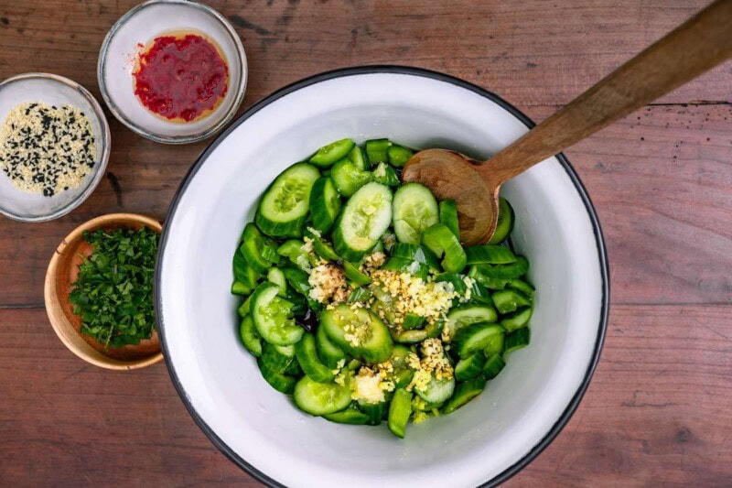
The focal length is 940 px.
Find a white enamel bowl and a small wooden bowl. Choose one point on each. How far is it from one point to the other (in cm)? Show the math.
White enamel bowl: at (365, 448), depth: about 54.5 cm
Small wooden bowl: at (64, 310), depth: about 61.9 cm
Difference in the image plane: about 21.2 cm
Depth difference = 61.9 - 54.5 = 7.4 cm
Total distance = sqrt(difference in the image plane^2 + depth difference^2) = sqrt(21.2^2 + 7.4^2) = 22.5 cm
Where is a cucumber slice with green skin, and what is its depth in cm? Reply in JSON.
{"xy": [362, 222], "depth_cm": 53.9}
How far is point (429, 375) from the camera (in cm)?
53.6
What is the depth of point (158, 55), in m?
0.62
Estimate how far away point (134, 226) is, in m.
0.62
